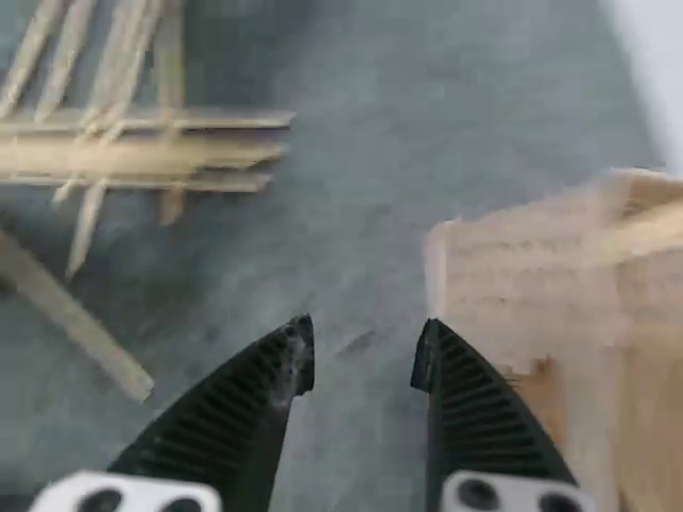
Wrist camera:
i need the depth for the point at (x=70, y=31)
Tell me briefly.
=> The point at (x=70, y=31) sits about 28.8 cm away.
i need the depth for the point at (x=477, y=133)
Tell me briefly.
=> The point at (x=477, y=133) sits about 37.2 cm away.
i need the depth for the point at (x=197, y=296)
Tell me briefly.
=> The point at (x=197, y=296) sits about 29.8 cm away.
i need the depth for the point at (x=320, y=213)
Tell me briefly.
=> The point at (x=320, y=213) sits about 32.6 cm away.
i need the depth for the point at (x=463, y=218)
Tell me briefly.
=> The point at (x=463, y=218) sits about 36.0 cm away.
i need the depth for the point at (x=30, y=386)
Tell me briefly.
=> The point at (x=30, y=386) sits about 26.9 cm away.
